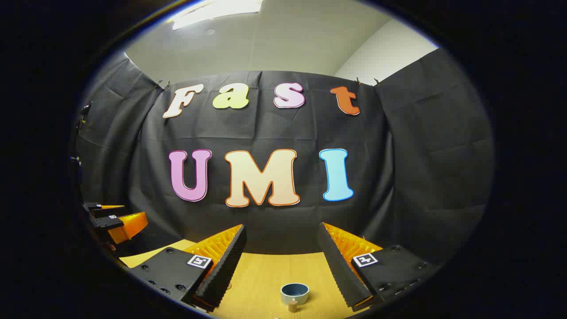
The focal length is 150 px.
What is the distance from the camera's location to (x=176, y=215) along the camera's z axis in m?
0.573

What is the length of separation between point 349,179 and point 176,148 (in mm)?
994

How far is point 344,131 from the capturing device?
2.641 ft

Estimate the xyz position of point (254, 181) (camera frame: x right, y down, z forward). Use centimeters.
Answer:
(-14.1, 9.9, 67.0)

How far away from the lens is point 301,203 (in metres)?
0.665

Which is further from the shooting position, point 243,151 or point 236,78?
point 236,78

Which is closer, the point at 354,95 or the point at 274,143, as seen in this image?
the point at 274,143

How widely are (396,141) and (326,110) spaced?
0.565 metres

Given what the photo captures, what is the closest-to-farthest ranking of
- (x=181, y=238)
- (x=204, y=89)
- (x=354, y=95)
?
(x=181, y=238), (x=204, y=89), (x=354, y=95)

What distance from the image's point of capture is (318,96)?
0.914m

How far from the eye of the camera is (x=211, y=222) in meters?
0.595

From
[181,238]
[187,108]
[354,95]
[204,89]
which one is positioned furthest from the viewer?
[354,95]

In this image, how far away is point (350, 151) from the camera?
2.472ft

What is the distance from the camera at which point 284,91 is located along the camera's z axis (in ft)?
2.917

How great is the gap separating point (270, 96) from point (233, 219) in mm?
886

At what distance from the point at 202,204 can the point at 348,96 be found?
1.328m

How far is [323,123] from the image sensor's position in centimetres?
82.3

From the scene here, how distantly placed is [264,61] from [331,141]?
6.753ft

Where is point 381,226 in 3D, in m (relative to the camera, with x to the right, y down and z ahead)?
(0.589, 0.431, 0.630)

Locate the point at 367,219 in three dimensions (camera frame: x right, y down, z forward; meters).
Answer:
(0.475, 0.361, 0.653)

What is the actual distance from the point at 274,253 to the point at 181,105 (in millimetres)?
1234

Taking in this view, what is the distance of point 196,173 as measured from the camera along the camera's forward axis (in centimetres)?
61.4

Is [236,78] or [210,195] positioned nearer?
[210,195]
